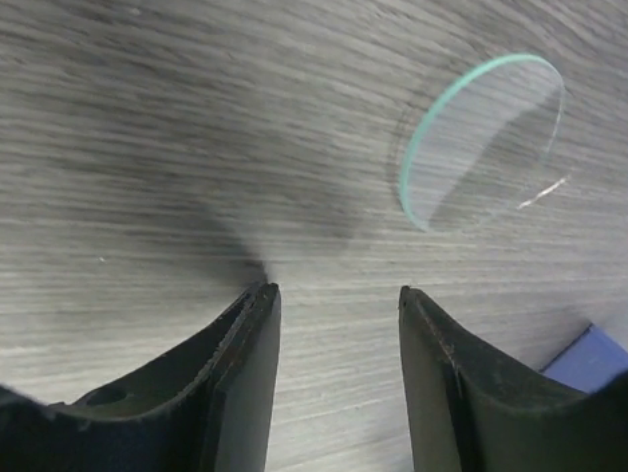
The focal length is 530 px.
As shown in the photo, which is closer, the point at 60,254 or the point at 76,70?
the point at 76,70

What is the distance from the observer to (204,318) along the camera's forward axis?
149mm

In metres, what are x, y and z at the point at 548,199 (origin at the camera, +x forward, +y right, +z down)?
(0.198, 0.091, -0.014)

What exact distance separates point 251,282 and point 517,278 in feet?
0.430

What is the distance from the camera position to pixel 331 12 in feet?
0.366

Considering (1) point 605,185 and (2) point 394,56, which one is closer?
(2) point 394,56

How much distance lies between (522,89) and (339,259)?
75 mm

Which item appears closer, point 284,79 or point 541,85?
point 284,79

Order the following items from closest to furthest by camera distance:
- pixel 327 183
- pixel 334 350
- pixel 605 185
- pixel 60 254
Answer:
1. pixel 60 254
2. pixel 327 183
3. pixel 334 350
4. pixel 605 185

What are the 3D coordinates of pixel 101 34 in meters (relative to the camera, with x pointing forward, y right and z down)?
(0.095, -0.038, -0.036)

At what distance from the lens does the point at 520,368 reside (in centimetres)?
8.5

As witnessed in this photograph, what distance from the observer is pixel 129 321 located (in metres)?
0.137

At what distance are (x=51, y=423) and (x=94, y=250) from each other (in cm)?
8.5

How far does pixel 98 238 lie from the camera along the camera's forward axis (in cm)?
11.9

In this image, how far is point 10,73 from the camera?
0.092 m

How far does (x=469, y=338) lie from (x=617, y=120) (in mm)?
138

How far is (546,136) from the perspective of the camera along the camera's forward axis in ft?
0.567

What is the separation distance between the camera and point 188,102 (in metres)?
0.109

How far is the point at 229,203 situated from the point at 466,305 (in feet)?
0.417

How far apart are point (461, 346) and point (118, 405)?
0.191 feet

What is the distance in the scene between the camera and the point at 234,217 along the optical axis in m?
0.133

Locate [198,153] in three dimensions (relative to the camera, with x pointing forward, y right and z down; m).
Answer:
(0.118, -0.025, -0.018)

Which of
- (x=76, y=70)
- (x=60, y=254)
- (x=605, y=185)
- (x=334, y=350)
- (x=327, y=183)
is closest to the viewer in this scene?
(x=76, y=70)
